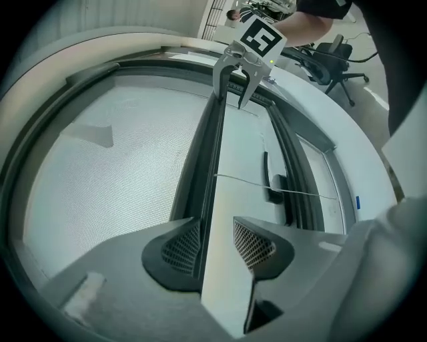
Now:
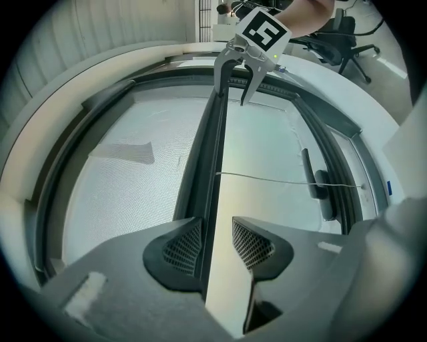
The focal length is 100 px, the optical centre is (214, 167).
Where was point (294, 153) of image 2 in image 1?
[256, 156]
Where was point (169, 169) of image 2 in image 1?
[126, 154]
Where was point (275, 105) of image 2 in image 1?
[249, 109]
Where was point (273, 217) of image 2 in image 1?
[217, 214]
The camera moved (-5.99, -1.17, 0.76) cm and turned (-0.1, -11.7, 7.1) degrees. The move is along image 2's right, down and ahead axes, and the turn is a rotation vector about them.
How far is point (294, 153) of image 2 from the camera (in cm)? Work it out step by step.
In image 1: (256, 156)
Lens distortion: too large to triangulate
Depth by eye ≈ 24.9 cm
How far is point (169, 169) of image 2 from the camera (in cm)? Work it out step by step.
In image 1: (126, 154)
Lens distortion: too large to triangulate
Depth by eye ≈ 21.1 cm
